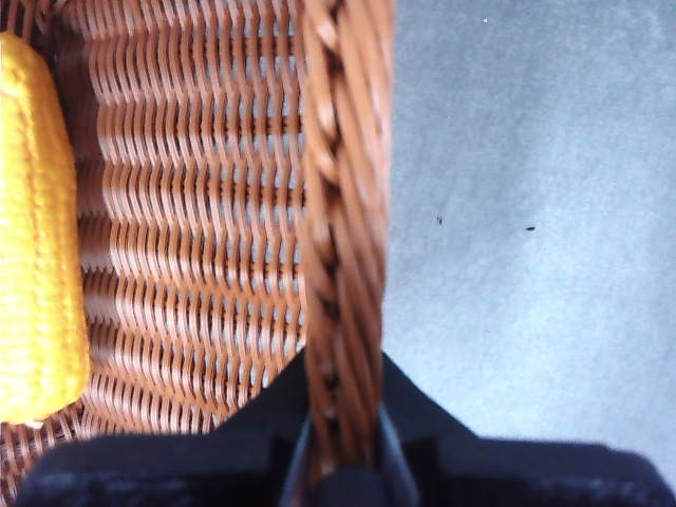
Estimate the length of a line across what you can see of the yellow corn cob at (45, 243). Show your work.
Actual span ≈ 15.6 cm
Edge pixels: (45, 63), (45, 419)
Apparent span = 419 − 63 = 356 px
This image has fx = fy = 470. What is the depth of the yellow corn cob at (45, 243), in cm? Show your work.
Depth = focal length × actual span / apparent span = 470 × 15.6 / 356 = 20.6 cm
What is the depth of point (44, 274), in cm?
20.3
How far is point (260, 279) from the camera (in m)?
0.190
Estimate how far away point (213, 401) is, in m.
0.202
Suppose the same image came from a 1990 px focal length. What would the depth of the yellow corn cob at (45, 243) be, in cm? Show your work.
Depth = focal length × actual span / apparent span = 1990 × 15.6 / 356 = 87.2 cm
